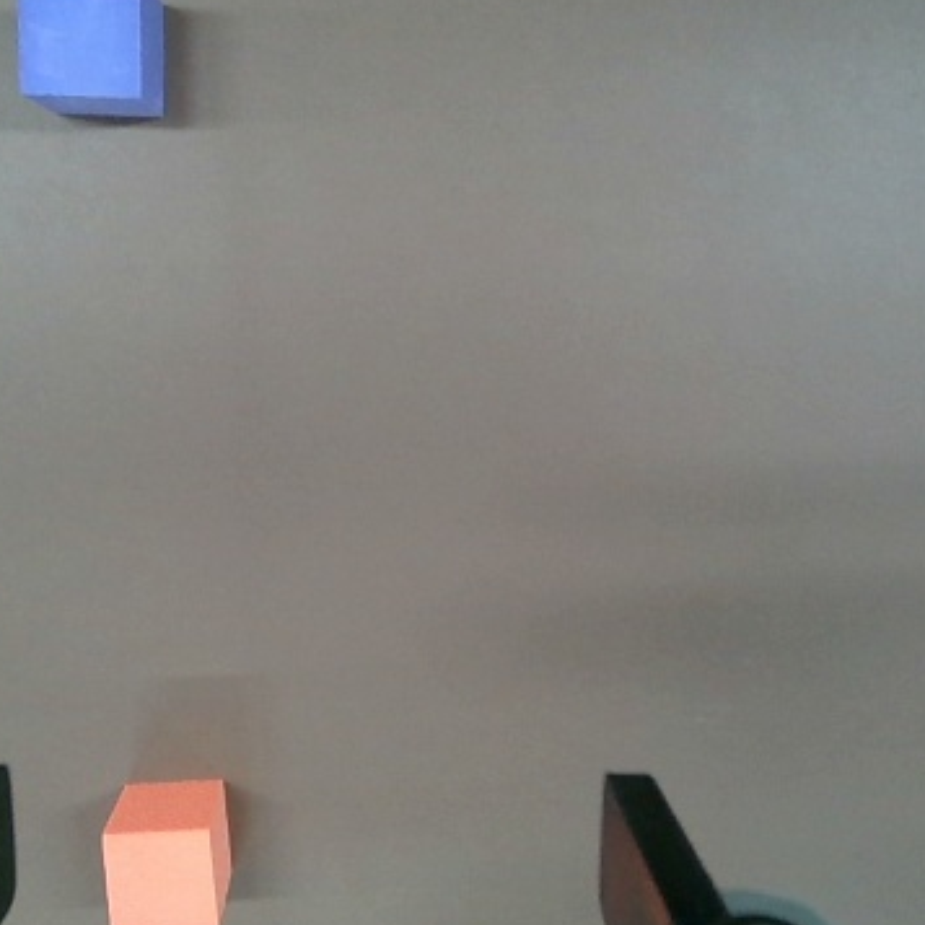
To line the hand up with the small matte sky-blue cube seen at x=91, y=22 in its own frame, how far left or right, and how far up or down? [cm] 12.7 centimetres left, then 21.7 centimetres up
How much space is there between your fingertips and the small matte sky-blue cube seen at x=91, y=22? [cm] 43.0 centimetres
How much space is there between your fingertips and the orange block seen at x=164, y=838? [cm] 43.8 centimetres
